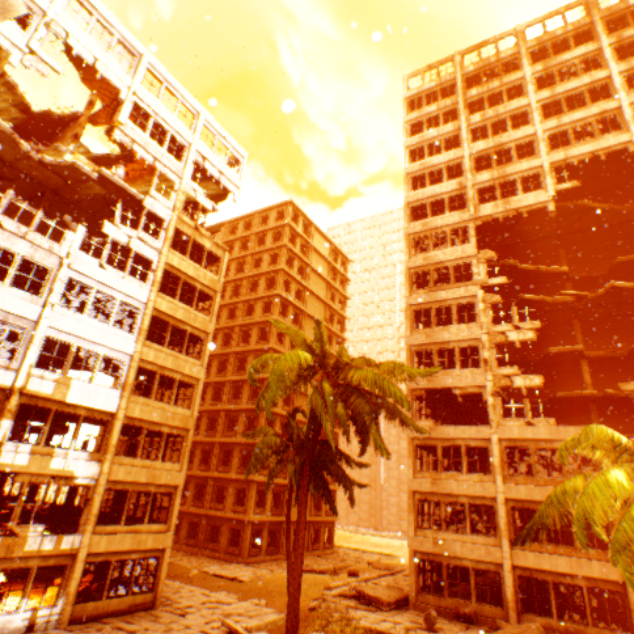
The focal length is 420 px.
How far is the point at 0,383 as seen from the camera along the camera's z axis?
55.6 ft

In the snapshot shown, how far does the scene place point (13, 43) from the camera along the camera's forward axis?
61.2ft

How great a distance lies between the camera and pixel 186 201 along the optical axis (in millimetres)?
29146

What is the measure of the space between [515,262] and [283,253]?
24798mm

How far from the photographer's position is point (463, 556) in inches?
912

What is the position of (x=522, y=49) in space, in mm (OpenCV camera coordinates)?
(16560, -21771, 32915)

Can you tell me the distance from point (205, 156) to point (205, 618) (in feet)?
89.2

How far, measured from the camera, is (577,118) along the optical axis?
1122 inches

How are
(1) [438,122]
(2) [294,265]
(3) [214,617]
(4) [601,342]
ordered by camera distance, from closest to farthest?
1. (3) [214,617]
2. (4) [601,342]
3. (1) [438,122]
4. (2) [294,265]

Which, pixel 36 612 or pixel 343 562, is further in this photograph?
pixel 343 562

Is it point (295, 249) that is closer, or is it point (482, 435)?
point (482, 435)

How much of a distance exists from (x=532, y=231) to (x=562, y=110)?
341 inches

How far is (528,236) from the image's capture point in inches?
1256

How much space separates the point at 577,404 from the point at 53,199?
3615 cm

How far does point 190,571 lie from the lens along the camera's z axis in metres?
30.3

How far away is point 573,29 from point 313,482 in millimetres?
37567

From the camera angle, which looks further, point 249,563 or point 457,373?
point 249,563

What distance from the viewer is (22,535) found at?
1725cm

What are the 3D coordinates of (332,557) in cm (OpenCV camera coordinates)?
(142, 2360, 4318)

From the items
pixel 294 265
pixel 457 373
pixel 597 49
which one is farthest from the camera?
pixel 294 265

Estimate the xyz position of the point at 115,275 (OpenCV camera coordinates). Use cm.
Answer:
(-1068, -225, 2189)

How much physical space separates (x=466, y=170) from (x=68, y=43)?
2688 centimetres

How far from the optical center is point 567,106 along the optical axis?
31.2m
